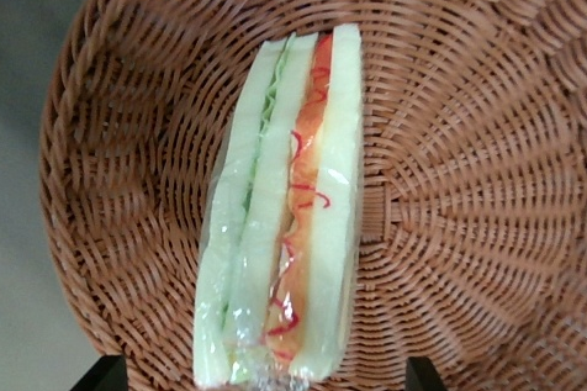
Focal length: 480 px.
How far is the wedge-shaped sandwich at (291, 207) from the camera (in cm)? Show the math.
Actual span: about 5.3 cm
Edges: (209, 200), (358, 214)
Span in pixels = sqrt((358 - 209)^2 + (214 - 200)^2) = 150 px
Distance = focal length * actual span / span in pixels = 480 * 5.3 / 150 = 17.0 cm
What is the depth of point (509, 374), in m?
0.246
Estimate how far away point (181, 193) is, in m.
0.259
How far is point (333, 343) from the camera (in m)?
0.147
